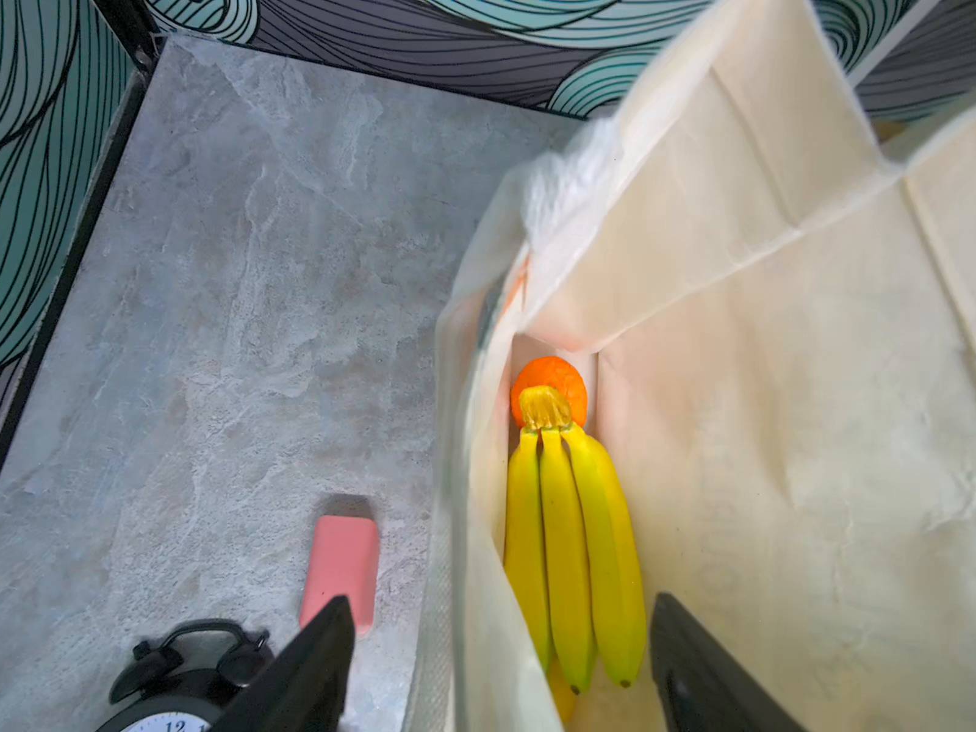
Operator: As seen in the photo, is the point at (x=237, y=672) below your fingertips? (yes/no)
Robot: Yes.
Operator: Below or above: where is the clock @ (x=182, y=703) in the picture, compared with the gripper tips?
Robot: Below.
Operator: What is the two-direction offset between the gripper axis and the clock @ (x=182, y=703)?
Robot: Left: 19.4 cm, down: 19.3 cm.
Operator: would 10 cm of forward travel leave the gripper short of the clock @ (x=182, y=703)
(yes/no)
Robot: No.
